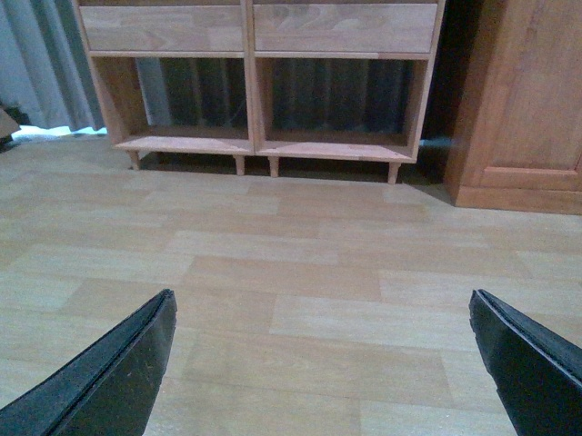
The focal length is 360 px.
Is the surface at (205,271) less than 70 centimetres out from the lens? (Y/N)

N

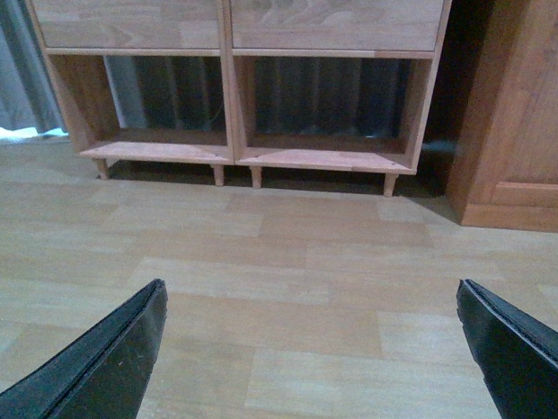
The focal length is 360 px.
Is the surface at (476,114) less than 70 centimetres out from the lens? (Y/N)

N

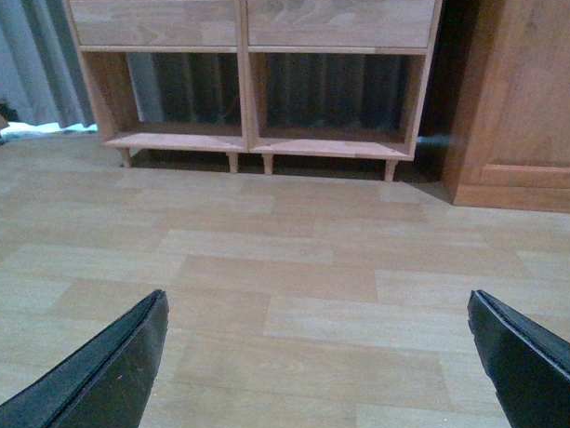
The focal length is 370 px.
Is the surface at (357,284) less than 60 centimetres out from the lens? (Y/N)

N

